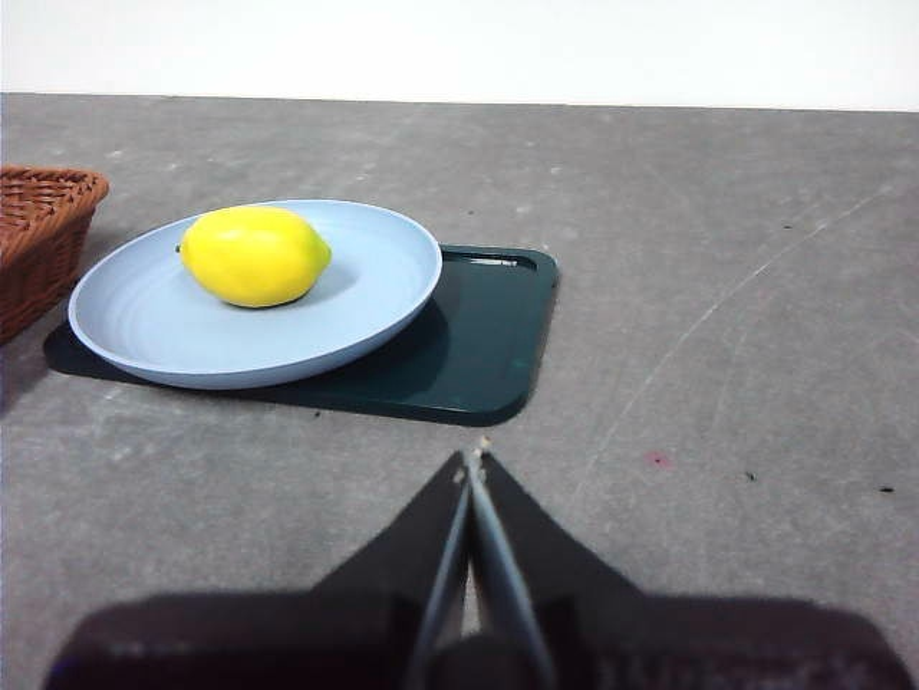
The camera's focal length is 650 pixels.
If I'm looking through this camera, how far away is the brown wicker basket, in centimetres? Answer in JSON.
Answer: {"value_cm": 34.4}
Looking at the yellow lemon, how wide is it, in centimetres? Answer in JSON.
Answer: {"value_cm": 6.4}
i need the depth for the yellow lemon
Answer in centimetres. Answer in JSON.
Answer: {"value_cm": 34.2}
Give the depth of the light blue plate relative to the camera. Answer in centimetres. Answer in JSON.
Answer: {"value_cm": 38.6}
